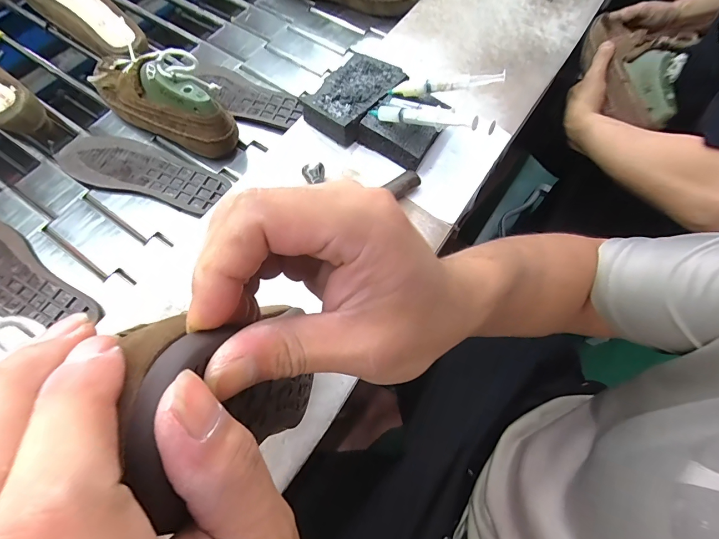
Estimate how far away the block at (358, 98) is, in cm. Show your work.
Endpoints: (380, 60), (320, 132)
Real size: about 12.4 cm
Size in the image = sqrt((380 - 320)^2 + (132 - 60)^2) = 94 px
Focal length: about 360 px
Distance = focal length * real size / size in the image = 360 * 12.4 / 94 = 47.5 cm
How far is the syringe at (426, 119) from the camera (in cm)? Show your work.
Endpoints: (375, 111), (478, 122)
Real size: about 11.9 cm
Size in the image = sqrt((478 - 375)^2 + (122 - 111)^2) = 104 px
Distance = focal length * real size / size in the image = 360 * 11.9 / 104 = 41.2 cm
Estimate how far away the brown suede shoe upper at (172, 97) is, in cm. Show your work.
Endpoints: (87, 76), (237, 143)
Real size: about 23.0 cm
Size in the image = sqrt((237 - 87)^2 + (143 - 76)^2) = 164 px
Distance = focal length * real size / size in the image = 360 * 23.0 / 164 = 50.5 cm
